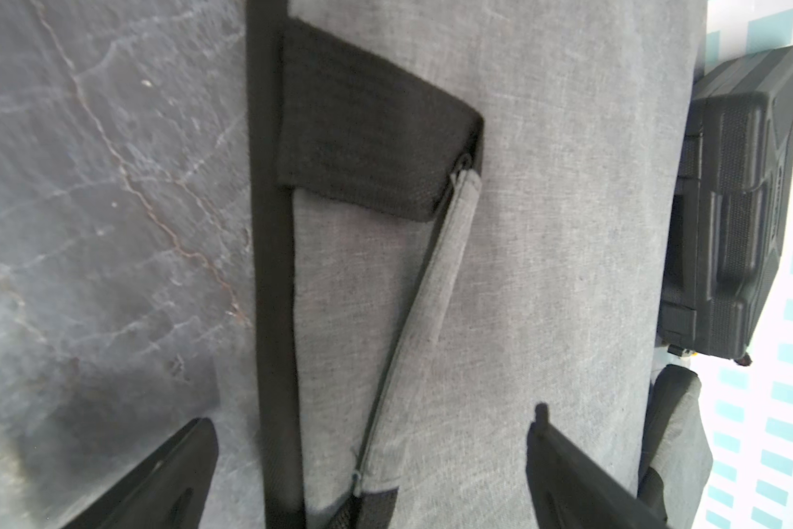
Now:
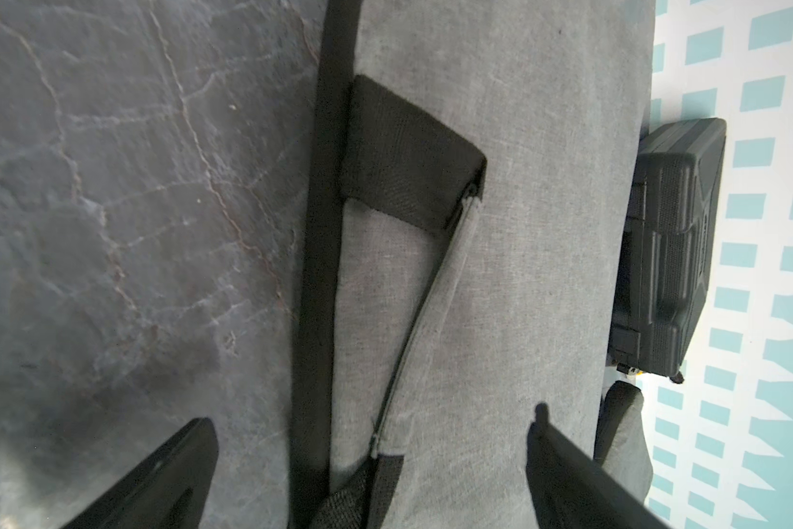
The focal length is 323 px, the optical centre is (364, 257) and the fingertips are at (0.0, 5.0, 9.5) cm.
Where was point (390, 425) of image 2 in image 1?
[376, 457]
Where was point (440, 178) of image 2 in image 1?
[420, 150]
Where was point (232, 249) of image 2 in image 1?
[166, 258]
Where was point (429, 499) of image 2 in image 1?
out of view
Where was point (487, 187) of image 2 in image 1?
[490, 155]
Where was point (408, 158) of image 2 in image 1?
[370, 127]
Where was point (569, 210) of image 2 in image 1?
[602, 176]
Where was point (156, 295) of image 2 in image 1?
[71, 322]
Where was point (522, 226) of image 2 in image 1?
[539, 201]
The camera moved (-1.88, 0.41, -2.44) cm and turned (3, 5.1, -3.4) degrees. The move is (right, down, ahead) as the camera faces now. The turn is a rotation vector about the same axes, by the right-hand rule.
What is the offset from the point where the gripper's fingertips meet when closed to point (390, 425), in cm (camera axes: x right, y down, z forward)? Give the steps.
Match in image 1: (376, 457)
Lens distortion: small
With the camera's turn undone = (376, 457) rotated by (-3, -5.1, 3.4) degrees = (334, 481)
Disparity in x = 334 - 390 = -56 px
Pixels from centre = 334 - 364 = -30 px
Depth = (focal length * move right - pixels from centre * move ahead) / disparity = (323 * (-1.88) - (-30) * (-2.44)) / (-56) = (-607.24 - 73.2) / (-56) = -680.44 / (-56) = 12.2 cm
Right of the camera ~ 1.0 cm
Down from the camera ~ 5.9 cm
From the fingertips = (right, down, depth) - fingertips = (1.0, 5.9, 12.2) - (0.0, 5.0, 9.5) = (1.0, 0.9, 2.7) cm
If I closed now, would that point be between the fingertips? no
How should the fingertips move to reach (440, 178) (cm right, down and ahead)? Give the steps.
Match in image 1: (420, 150)
Lens distortion: small
With the camera's turn undone = (420, 150) rotated by (-3, -5.1, 3.4) degrees = (396, 172)
Disparity in x = 396 - 440 = -44 px
Pixels from centre = 396 - 364 = 32 px
Depth = (focal length * move right - pixels from centre * move ahead) / disparity = (323 * (-1.88) - 32 * (-2.44)) / (-44) = (-607.24 - (-78.08)) / (-44) = -529.16 / (-44) = 12.0 cm
Right of the camera ~ 2.8 cm
Down from the camera ~ -2.7 cm
From the fingertips = (right, down, depth) - fingertips = (2.8, -2.7, 12.0) - (0.0, 5.0, 9.5) = (2.8, -7.7, 2.5) cm
If I closed now, would that point be between the fingertips? no
